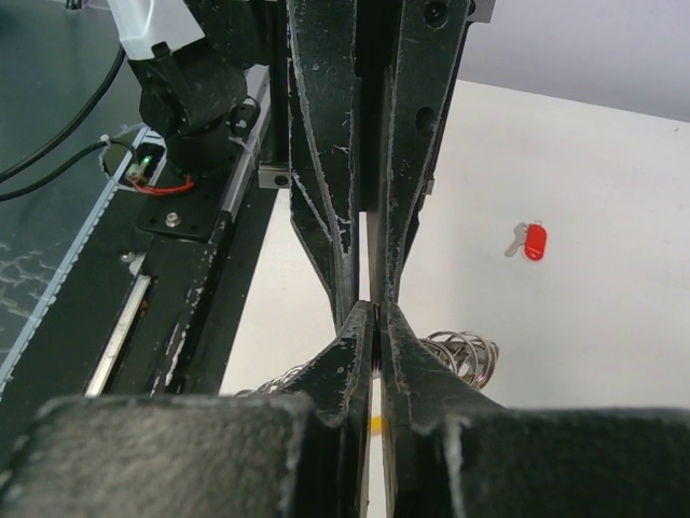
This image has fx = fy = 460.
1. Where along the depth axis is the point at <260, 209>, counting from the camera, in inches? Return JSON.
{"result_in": 19.7}
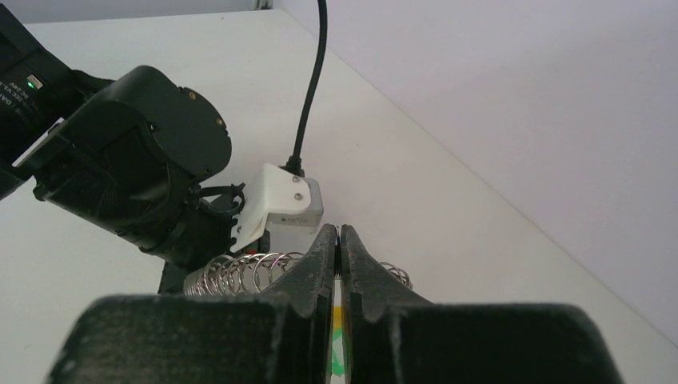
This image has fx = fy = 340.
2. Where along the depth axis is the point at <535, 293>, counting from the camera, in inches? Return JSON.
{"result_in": 20.5}
